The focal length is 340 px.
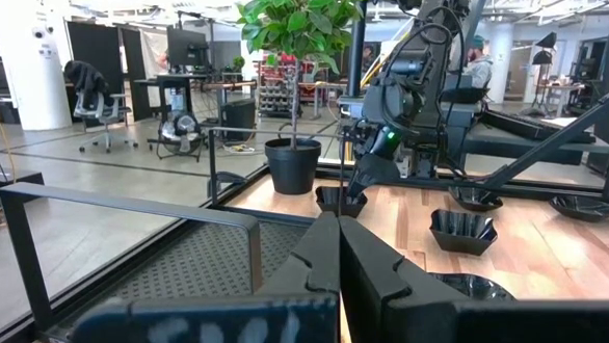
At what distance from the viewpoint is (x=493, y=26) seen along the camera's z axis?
3.20 metres

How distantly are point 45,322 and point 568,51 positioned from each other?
14.133 ft

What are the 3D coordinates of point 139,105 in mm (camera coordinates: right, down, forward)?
(-2038, -817, 4180)

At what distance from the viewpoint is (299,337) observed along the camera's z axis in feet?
0.12

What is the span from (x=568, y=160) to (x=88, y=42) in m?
4.41

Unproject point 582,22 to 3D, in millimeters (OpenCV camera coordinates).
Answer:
(2681, -1439, 3157)

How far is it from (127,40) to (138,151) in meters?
1.49

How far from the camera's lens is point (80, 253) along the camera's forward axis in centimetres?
172.3

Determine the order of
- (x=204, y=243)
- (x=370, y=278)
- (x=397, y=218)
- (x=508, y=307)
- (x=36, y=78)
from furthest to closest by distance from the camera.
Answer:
(x=36, y=78) → (x=397, y=218) → (x=204, y=243) → (x=370, y=278) → (x=508, y=307)

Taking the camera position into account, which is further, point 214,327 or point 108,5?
point 108,5

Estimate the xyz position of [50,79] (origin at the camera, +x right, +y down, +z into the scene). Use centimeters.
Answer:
(-283.4, -102.6, 376.2)

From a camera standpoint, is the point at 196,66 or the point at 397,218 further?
the point at 196,66

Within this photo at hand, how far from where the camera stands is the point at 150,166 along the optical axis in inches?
112.64

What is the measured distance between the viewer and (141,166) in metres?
2.86

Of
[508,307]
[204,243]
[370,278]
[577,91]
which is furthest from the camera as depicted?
[577,91]

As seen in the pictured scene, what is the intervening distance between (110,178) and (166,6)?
2.26 m

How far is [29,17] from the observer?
11.512 feet

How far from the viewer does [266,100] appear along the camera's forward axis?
3.83 m

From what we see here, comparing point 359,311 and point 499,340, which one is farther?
point 359,311

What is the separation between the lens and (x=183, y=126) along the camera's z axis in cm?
352.0

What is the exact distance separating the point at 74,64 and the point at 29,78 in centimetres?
51.6

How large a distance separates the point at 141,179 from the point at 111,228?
74.6cm

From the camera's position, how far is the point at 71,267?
5.312 feet
